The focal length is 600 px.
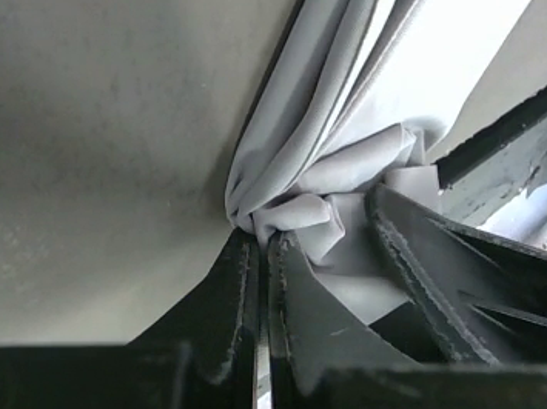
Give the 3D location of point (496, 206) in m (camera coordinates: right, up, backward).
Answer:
(0.146, -0.001, -0.397)

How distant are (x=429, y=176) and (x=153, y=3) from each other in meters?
0.114

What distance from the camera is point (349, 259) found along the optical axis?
0.163 meters

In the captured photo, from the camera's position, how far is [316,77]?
117 mm

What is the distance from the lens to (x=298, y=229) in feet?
0.479

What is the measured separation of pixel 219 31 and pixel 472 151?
22.3 centimetres

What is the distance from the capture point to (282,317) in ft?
0.297

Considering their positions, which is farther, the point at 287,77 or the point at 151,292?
the point at 151,292

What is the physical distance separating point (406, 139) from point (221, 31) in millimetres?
79

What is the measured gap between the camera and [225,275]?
0.359ft

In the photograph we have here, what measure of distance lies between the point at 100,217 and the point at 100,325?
0.157 feet

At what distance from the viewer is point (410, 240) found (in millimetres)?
161

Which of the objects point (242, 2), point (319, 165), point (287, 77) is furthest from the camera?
point (319, 165)

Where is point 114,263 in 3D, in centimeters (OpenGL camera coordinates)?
(-3.5, -1.3, -13.2)

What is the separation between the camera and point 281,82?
115 millimetres

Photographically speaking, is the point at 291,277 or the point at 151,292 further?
the point at 151,292

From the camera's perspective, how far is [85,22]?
0.076 metres

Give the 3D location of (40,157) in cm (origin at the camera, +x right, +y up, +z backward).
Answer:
(-3.5, 0.7, -9.0)

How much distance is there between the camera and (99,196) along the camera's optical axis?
0.108 m

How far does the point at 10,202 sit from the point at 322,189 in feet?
0.259

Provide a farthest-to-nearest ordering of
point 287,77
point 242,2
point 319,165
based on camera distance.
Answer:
point 319,165
point 287,77
point 242,2

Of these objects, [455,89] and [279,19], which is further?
[455,89]

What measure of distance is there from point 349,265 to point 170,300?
0.165ft
